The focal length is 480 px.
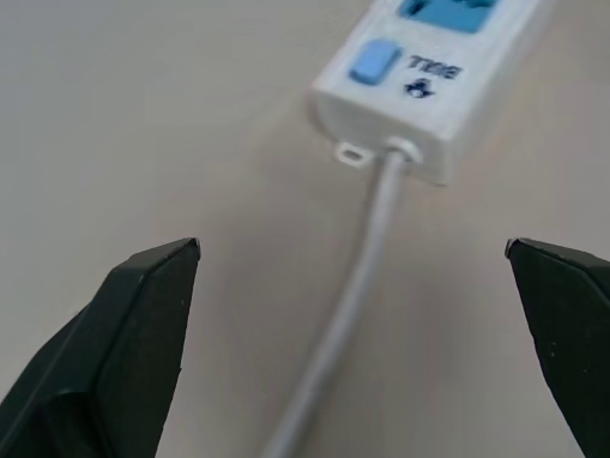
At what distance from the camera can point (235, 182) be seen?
0.679ft

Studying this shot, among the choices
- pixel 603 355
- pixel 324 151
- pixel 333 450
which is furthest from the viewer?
pixel 324 151

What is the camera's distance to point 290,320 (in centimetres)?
16.6

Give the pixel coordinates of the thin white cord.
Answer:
(363, 279)

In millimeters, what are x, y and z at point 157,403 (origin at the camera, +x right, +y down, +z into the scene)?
(-24, 28, 77)

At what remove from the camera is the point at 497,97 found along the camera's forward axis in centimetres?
18.1

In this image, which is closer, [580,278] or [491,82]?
[580,278]

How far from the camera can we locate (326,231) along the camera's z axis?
0.184m

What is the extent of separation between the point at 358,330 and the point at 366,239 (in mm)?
37

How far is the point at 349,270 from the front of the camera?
17.2 cm

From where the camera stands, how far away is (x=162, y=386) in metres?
0.079

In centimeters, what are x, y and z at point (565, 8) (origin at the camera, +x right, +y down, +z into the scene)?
(11.4, -9.6, 20.2)

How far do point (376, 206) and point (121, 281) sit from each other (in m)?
0.121

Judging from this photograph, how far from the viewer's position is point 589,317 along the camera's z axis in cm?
7.5

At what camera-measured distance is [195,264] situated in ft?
0.336

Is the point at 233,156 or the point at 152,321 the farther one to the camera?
the point at 233,156

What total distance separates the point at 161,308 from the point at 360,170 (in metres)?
0.129

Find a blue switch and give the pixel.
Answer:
(373, 60)
